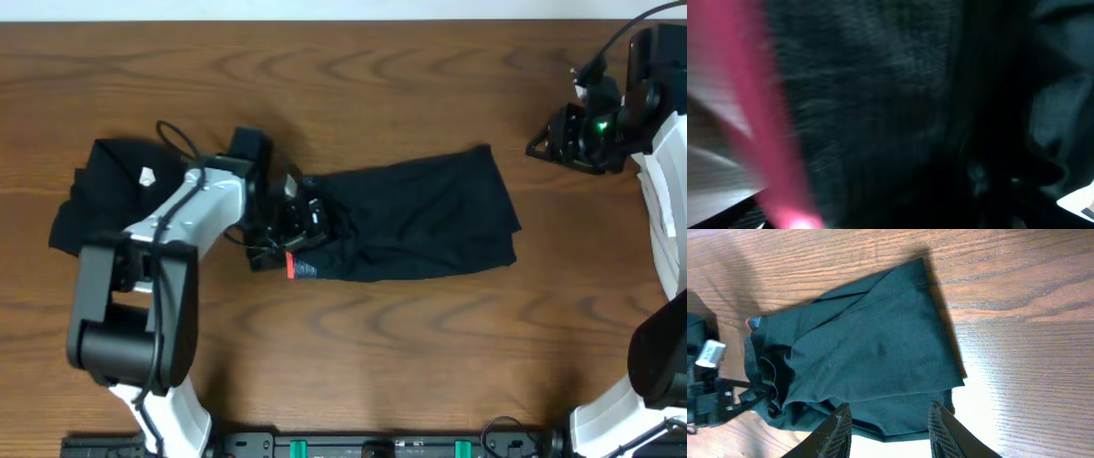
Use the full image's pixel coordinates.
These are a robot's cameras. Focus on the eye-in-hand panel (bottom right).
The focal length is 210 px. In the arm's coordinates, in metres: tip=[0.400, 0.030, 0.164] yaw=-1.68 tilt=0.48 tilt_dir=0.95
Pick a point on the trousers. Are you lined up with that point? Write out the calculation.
Trousers: pixel (865, 350)
Spot straight below the gripper: (947, 348)
Error right in the image ≈ -0.109 m
Error up in the image ≈ -0.014 m
Image right, in the arm's axes = (cos(yaw), sin(yaw)) = (cos(-1.68), sin(-1.68)) = (-0.109, -0.994)
Image up, in the arm's axes = (-sin(yaw), cos(yaw)) = (0.994, -0.109)
Move = error right * image right + error up * image up = -0.109 * (-0.109, -0.994) + (-0.014) * (0.994, -0.109) = (-0.002, 0.110) m
Goal = tip + move = (0.400, 0.030) + (-0.002, 0.110) = (0.398, 0.140) m
Length of the move = sqrt((-0.002)^2 + 0.110^2) = 0.110 m
Lined up (within 0.02 m)? 0.110 >= 0.02, so no
